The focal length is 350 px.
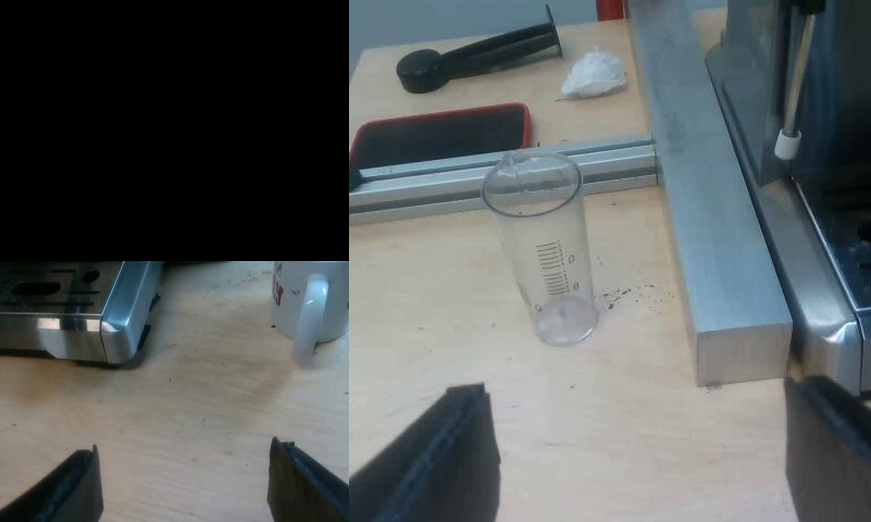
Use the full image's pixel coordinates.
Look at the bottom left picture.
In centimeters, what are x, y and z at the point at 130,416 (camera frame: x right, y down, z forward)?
(-4.1, 2.4, 33.1)

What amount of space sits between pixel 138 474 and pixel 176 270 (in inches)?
10.17

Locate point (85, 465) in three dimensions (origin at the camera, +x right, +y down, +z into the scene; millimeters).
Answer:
(-25, 21, 100)

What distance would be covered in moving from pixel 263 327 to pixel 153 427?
0.498 ft

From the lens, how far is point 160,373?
13.89 inches

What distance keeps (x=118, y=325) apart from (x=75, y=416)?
0.10 meters

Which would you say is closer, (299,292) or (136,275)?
(299,292)

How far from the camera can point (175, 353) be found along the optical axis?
0.36 m

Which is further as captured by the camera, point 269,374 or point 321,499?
point 269,374

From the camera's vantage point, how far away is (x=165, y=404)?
331mm

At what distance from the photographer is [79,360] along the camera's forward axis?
381 mm

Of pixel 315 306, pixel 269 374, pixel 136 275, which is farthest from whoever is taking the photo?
pixel 136 275

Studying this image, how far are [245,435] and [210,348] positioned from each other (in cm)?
10.4

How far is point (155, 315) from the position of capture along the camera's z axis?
0.40 m

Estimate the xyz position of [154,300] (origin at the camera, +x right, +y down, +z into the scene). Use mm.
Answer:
(-23, -104, 409)

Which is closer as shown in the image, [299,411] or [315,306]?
[315,306]

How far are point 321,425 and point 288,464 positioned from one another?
0.21 metres

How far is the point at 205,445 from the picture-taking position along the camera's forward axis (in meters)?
0.30

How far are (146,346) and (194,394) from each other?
8.2cm

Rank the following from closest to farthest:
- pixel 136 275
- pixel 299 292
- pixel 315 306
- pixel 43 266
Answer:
pixel 315 306 → pixel 299 292 → pixel 136 275 → pixel 43 266

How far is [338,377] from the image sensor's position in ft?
1.03

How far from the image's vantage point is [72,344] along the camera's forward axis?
1.129 ft

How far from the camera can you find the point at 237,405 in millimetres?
316
